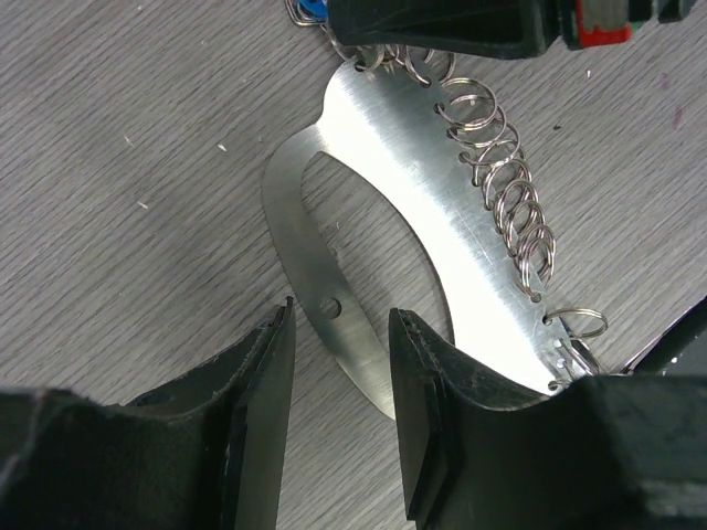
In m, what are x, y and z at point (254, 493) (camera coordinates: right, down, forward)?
(-0.019, 0.044, 0.083)

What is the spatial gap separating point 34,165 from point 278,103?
8.6 cm

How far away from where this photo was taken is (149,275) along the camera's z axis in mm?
154

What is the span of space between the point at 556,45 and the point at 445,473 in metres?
0.165

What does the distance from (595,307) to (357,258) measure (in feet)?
0.332

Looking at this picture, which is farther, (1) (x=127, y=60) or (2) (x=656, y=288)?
(2) (x=656, y=288)

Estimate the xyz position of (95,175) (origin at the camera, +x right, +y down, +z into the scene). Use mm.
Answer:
(-90, -32, 149)

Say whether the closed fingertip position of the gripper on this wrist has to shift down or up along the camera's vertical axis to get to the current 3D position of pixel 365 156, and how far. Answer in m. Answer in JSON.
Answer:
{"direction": "up", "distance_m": 0.059}

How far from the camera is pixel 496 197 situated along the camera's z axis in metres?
0.167

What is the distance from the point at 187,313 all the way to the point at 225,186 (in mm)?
48

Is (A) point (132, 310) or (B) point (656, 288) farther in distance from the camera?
(B) point (656, 288)

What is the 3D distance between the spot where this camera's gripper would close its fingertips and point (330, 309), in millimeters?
15

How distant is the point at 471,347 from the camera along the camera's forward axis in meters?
0.171

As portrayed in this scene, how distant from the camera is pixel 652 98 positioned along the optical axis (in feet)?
0.566

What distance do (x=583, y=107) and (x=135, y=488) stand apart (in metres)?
0.189

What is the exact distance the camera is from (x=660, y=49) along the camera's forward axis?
0.562 ft

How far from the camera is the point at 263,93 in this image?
154 mm

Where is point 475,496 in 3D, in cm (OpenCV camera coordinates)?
(1.8, 3.3, 6.2)

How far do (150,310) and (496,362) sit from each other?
0.133 meters

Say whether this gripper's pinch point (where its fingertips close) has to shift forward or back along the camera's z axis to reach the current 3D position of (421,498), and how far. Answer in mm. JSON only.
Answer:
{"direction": "back", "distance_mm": 56}

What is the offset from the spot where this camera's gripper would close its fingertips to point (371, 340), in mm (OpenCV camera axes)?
(10, 10, 16)

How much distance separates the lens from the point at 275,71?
15.3 cm

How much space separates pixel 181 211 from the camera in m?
0.154

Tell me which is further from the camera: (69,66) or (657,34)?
(657,34)

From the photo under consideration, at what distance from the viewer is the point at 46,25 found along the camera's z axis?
144 mm
